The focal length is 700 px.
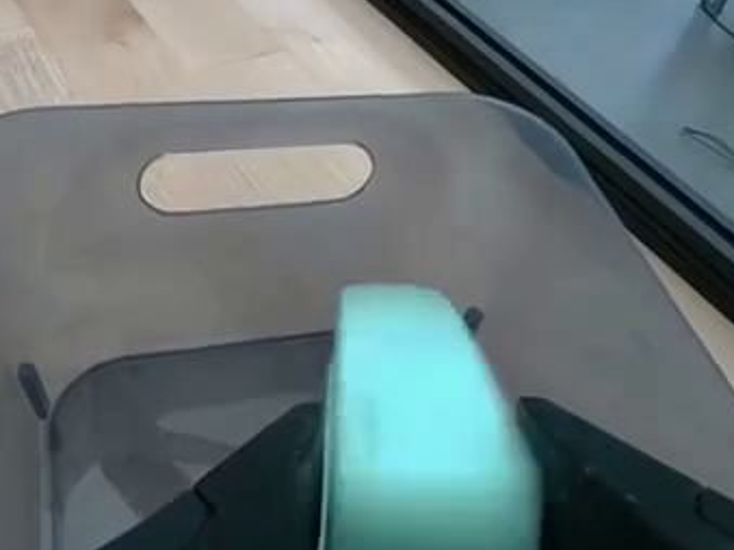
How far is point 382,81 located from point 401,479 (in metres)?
0.257

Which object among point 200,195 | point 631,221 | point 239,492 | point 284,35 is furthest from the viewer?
point 284,35

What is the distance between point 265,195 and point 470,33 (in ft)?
0.443

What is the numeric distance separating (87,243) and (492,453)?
11.5cm

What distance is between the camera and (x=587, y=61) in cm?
211.5

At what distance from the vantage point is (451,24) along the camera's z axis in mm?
329

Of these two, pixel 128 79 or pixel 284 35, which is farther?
pixel 284 35

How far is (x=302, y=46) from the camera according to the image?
328 mm

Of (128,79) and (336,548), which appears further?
(128,79)

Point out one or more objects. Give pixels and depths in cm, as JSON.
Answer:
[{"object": "pale green stapler", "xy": [410, 453], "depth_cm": 9.1}]

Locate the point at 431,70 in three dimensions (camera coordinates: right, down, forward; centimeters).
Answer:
(3.0, -9.4, 33.1)

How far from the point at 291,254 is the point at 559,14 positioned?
2335 mm

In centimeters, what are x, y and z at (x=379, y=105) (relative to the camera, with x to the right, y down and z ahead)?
(0.3, -4.1, 17.1)

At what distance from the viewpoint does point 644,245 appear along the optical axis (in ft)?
0.908

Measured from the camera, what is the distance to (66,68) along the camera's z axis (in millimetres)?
289

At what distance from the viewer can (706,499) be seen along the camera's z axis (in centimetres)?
7.1

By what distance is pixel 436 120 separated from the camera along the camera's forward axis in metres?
0.174

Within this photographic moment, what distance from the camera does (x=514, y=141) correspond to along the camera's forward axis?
0.170 meters
